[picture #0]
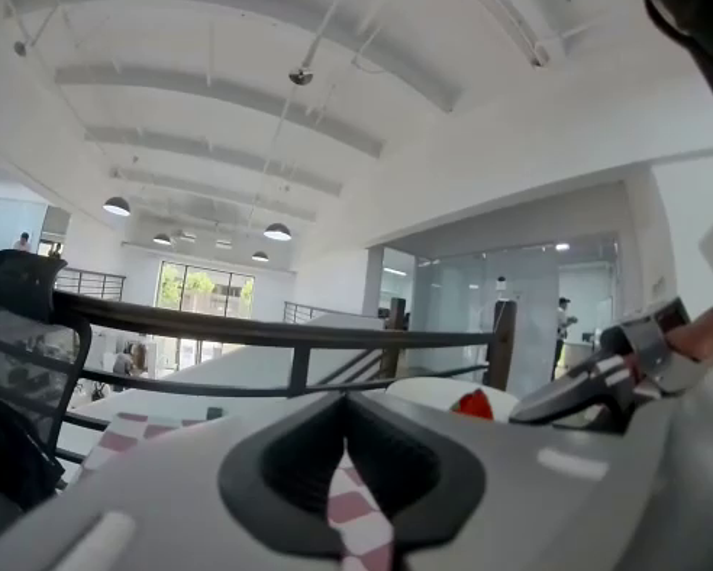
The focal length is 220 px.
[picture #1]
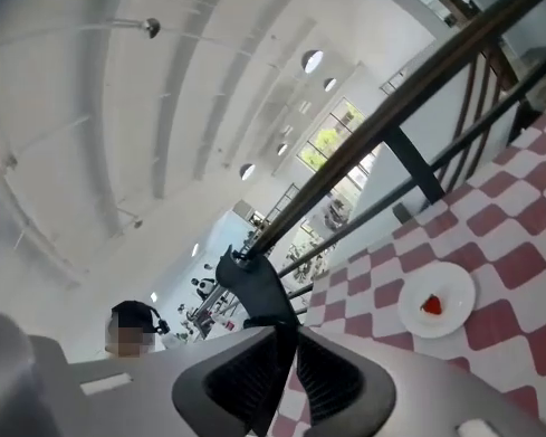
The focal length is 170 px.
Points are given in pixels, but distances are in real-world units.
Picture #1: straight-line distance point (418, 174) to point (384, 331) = 45 centimeters
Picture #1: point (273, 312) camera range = 70 centimeters
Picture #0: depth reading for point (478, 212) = 208 centimeters
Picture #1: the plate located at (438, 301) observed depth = 20 centimeters
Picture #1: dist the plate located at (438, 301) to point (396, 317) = 9 centimeters
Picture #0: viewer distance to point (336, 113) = 268 centimeters
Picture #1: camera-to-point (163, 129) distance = 298 centimeters
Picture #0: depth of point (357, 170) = 393 centimeters
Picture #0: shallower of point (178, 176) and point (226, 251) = point (178, 176)
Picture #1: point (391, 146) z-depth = 41 centimeters
